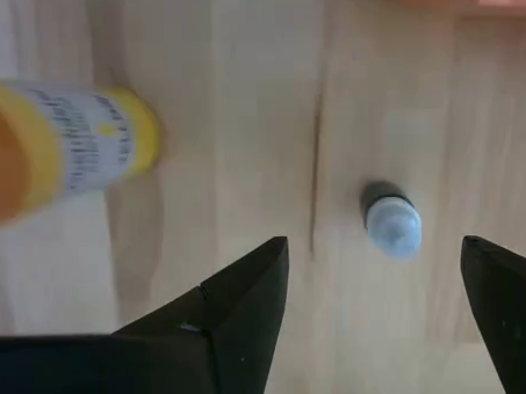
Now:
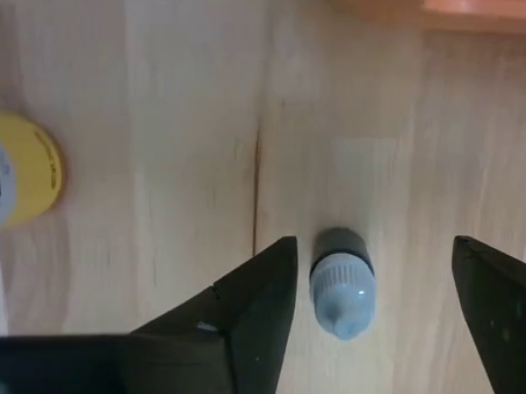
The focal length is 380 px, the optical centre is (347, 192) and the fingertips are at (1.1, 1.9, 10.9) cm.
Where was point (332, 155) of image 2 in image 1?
[380, 121]
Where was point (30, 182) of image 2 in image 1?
[143, 144]
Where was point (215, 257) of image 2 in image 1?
[281, 207]
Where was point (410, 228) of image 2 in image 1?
[445, 181]
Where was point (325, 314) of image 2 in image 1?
[383, 236]
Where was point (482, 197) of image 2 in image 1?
[505, 157]
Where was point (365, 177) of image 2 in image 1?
[407, 139]
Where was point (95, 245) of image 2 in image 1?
[184, 197]
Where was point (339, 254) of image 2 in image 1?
[389, 198]
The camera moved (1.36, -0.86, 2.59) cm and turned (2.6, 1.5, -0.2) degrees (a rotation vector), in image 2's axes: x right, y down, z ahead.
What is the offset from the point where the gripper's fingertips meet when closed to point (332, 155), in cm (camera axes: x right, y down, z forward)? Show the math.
In image 1: (380, 121)
Lens distortion: small
Without the rotation = (380, 121) rotated by (-2.6, -1.5, 0.2) degrees = (370, 139)
Disparity in x = 370 − 332 = 38 px
Pixels from centre = 370 − 347 = 23 px
Depth = (focal length × move right − pixels from centre × move ahead) / disparity = (380 × 1.36 − 23 × 2.59) / 38 = (516.8 − 59.57) / 38 = 457.23 / 38 = 12.0 cm
Right of the camera = (x − centre x) × depth / focal length = (332 − 347) × 12.0 / 380 = -0.5 cm
Down from the camera = (y − centre y) × depth / focal length = (155 − 192) × 12.0 / 380 = -1.2 cm
From the fingertips = (right, down, depth) − fingertips = (-0.5, -1.2, 12.0) − (1.1, 1.9, 10.9) = (-1.6, -3.1, 1.1) cm
Is that point where the fingertips would close? no
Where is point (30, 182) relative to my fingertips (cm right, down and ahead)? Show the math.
In image 1: (143, 144)
Lens distortion: small
Without the rotation = (143, 144) rotated by (-2.6, -1.5, 0.2) degrees = (131, 160)
Disparity in x = 131 − 30 = 101 px
Pixels from centre = 131 − 347 = -216 px
Depth = (focal length × move right − pixels from centre × move ahead) / disparity = (380 × 1.36 − (-216) × 2.59) / 101 = (516.8 − (-559.44)) / 101 = 1076.24 / 101 = 10.7 cm
Right of the camera ≈ -9.1 cm
Down from the camera ≈ -0.3 cm
From the fingertips = (right, down, depth) − fingertips = (-9.1, -0.3, 10.7) − (1.1, 1.9, 10.9) = (-10.2, -2.2, -0.2) cm
Is that point where the fingertips would close? no
